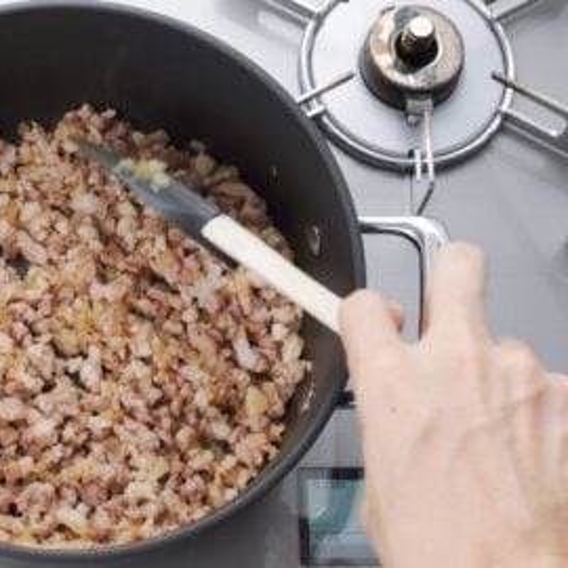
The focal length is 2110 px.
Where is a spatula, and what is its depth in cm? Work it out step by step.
Location: (215, 230)
Opposite edges: (74, 137), (337, 314)
Apparent size = sqrt((337 - 74)**2 + (314 - 137)**2) = 317 px
True size ~ 13.4 cm
Distance from the camera = focal length * true size / apparent size = 2110 * 13.4 / 317 = 89.2 cm
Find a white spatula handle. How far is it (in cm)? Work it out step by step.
Location: (274, 270)
Opposite edges: (209, 221), (339, 327)
Apparent size = sqrt((339 - 209)**2 + (327 - 221)**2) = 168 px
True size ~ 6.8 cm
Distance from the camera = focal length * true size / apparent size = 2110 * 6.8 / 168 = 85.4 cm
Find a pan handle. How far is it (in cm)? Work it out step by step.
Location: (417, 238)
Opposite edges: (396, 217), (421, 327)
Apparent size = sqrt((421 - 396)**2 + (327 - 217)**2) = 113 px
True size ~ 4.8 cm
Distance from the camera = focal length * true size / apparent size = 2110 * 4.8 / 113 = 89.6 cm
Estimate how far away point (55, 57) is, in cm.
98.4
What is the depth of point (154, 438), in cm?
94.9
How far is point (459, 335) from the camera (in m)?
0.80
